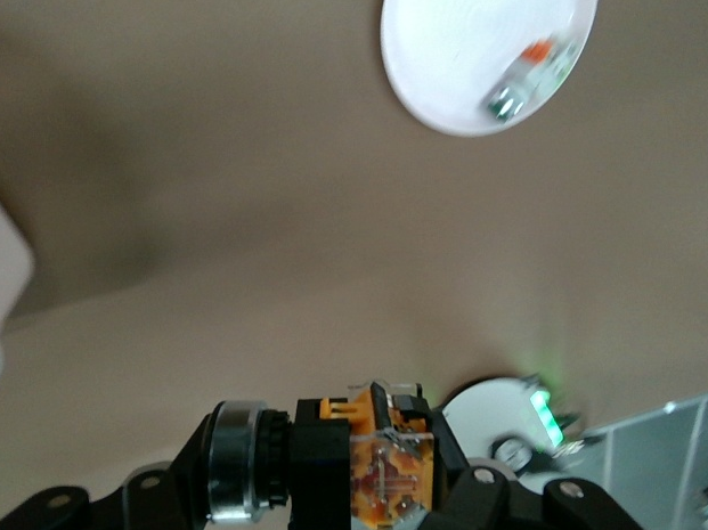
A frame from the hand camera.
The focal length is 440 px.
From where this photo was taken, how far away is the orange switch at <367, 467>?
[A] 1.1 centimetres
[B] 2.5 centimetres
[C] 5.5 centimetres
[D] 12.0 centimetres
D
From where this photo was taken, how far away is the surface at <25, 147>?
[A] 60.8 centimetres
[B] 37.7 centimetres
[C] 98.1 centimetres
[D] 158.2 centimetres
B
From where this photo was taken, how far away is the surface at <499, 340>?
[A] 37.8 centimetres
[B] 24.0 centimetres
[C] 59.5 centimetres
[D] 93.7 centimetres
C
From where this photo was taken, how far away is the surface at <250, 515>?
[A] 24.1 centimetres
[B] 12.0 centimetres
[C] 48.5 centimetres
B
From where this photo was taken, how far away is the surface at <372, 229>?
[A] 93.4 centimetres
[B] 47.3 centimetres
B
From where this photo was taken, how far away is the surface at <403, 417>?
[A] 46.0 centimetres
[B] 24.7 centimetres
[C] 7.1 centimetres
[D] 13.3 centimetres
D
